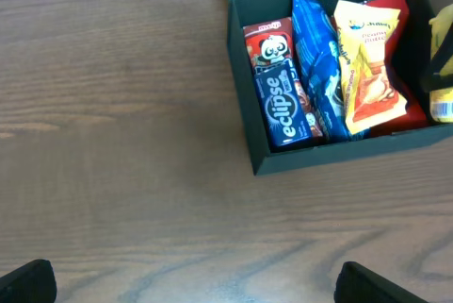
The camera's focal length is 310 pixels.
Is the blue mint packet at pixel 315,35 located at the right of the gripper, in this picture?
Yes

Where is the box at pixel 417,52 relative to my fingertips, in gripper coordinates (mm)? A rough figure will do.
246 right; 41 up; 284 forward

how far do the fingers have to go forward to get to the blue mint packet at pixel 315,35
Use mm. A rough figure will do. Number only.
277

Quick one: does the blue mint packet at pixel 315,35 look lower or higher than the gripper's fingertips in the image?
Higher

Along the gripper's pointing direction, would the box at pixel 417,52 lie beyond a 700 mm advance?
No

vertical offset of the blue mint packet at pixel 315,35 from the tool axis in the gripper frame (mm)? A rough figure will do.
58 up

